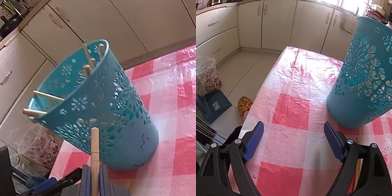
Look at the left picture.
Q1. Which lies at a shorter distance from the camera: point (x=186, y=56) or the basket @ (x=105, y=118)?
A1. The basket @ (x=105, y=118).

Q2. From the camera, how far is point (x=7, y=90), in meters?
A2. 1.239 meters.

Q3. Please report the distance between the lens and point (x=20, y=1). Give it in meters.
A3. 1.638 meters.

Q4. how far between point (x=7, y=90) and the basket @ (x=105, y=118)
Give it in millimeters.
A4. 1215 millimeters.

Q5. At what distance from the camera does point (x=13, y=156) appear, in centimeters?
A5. 104.3 centimeters.

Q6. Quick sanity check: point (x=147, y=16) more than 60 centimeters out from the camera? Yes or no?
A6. Yes.

